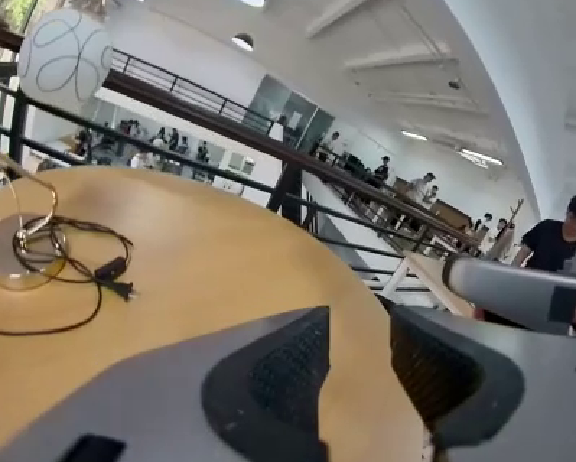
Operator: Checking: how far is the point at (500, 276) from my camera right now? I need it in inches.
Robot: 3.4 inches
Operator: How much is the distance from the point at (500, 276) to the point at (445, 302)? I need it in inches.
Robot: 42.5 inches
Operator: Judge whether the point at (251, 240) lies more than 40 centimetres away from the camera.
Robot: yes
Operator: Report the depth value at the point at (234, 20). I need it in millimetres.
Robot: 3714 millimetres
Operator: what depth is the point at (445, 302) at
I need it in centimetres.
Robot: 88.5 centimetres
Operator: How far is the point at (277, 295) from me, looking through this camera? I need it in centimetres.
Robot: 50.2 centimetres
